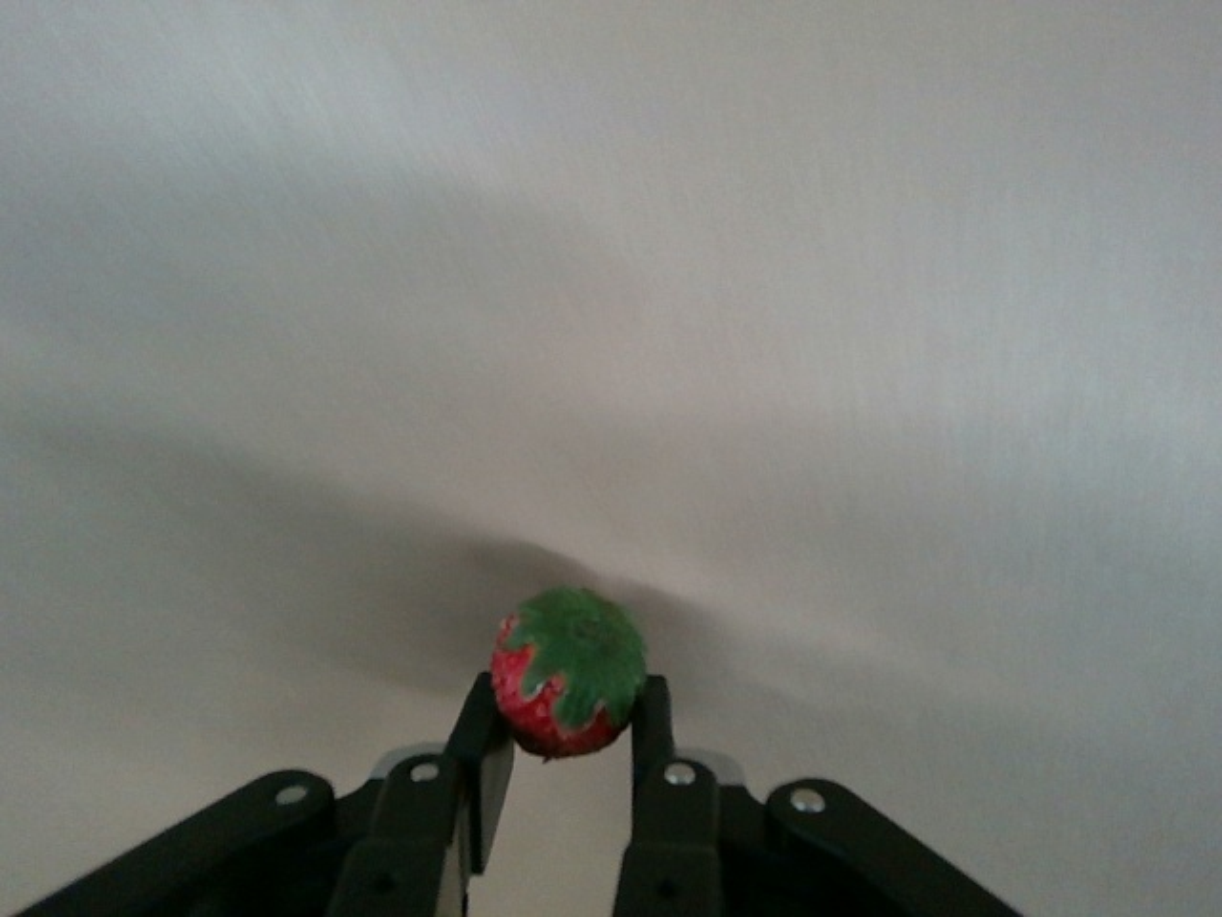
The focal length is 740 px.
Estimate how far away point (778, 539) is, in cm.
16.2
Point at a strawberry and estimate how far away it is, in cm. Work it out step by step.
Location: (569, 648)
Edges: (568, 587), (568, 755)
Span in pixels = 755 - 587 = 168 px
Physical span ≈ 3.3 cm
Depth = focal length · physical span / span in pixels = 740 · 3.3 / 168 = 14.5 cm
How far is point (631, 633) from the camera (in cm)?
15.2
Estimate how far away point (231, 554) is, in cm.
16.8
